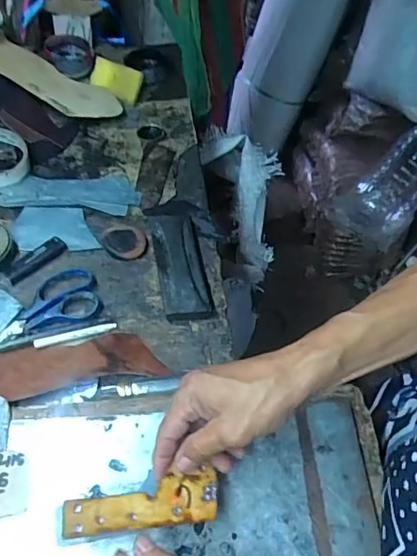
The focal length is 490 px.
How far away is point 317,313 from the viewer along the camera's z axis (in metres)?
1.80

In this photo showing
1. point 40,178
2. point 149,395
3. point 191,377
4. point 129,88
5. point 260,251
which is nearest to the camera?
point 191,377

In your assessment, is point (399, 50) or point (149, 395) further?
point (399, 50)

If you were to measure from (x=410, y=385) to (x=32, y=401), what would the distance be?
15.69 inches

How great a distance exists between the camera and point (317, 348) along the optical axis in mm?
351

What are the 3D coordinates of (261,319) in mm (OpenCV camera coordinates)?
(193, 150, 1763)

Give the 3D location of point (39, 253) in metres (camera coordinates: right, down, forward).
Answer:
(-0.201, -0.029, 0.578)

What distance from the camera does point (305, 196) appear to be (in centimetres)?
188.2

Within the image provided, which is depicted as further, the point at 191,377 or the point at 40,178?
the point at 40,178

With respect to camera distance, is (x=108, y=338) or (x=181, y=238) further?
(x=181, y=238)

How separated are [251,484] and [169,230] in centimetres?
31.9

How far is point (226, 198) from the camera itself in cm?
112.7

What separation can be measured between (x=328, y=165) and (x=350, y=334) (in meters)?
1.57

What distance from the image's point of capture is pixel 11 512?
1.284 feet

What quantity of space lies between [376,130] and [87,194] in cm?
132.1

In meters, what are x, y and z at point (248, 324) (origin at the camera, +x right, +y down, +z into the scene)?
(0.132, 0.155, 1.619)

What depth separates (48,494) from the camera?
1.320 feet

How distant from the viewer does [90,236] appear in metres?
0.61

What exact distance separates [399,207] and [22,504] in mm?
1473

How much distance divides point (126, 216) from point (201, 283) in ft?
0.52

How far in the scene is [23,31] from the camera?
33.02 inches

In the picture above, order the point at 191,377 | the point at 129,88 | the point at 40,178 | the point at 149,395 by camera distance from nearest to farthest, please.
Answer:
the point at 191,377 < the point at 149,395 < the point at 40,178 < the point at 129,88

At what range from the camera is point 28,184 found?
2.236 feet
